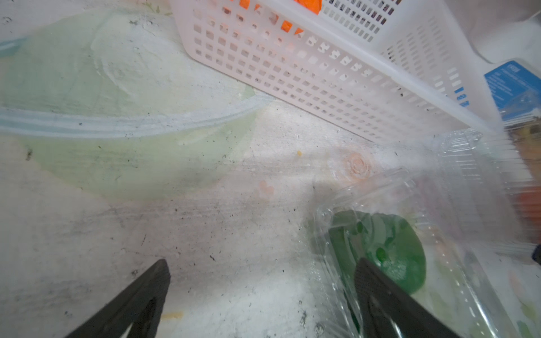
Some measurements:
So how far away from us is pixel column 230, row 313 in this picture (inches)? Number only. 5.3
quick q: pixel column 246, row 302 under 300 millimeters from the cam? Yes
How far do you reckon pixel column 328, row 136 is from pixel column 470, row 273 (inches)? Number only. 9.8
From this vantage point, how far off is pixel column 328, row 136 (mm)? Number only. 231
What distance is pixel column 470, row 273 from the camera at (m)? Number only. 0.243
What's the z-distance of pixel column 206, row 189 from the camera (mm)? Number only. 158
